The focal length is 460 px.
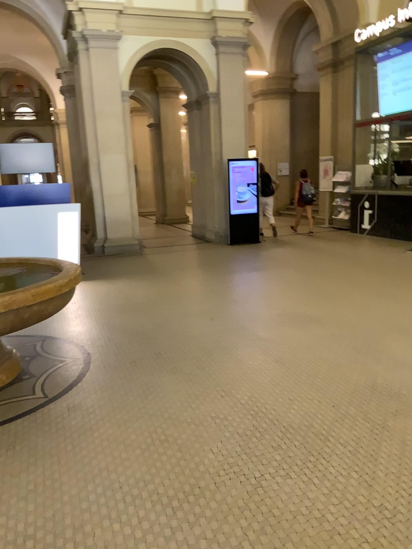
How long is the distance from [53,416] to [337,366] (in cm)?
205

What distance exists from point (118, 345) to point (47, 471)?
1.77 meters

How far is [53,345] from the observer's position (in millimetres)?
4125

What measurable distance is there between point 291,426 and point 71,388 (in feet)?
5.30

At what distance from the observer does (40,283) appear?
308 cm

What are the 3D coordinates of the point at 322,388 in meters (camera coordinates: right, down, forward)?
(0.79, 0.79, 3.14)

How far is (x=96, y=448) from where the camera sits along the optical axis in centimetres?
256

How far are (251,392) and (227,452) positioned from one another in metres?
0.71

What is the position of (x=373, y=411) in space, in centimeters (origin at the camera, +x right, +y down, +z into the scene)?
(102, 85, 281)

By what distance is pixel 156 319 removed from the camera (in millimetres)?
4746

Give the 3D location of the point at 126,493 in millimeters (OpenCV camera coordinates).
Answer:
(-382, 1049, 2184)

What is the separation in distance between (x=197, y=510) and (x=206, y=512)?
4cm

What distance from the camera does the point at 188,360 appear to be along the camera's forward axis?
3.72 meters

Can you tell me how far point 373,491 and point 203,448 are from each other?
2.88 ft

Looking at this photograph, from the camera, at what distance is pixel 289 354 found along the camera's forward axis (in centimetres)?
376

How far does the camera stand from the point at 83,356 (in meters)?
3.87

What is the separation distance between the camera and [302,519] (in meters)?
1.97

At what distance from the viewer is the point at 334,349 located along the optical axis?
3.81 metres
